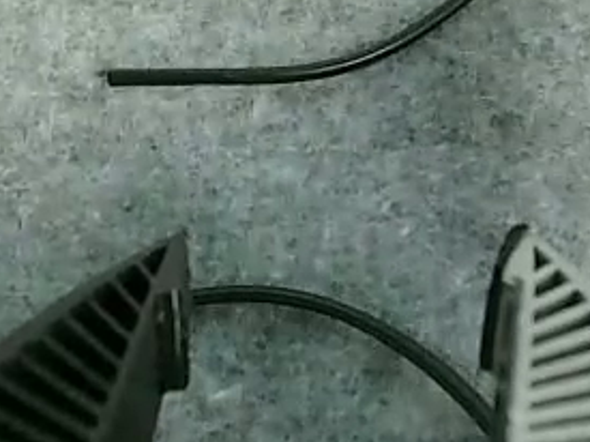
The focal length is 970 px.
the surface at column 61, row 97 distance from viewpoint - 20.9 centimetres
depth to the surface at column 284, row 142 - 20.6 centimetres
the surface at column 273, row 3 depth value - 21.5 centimetres
the surface at column 144, row 183 distance from viewpoint - 20.3 centimetres
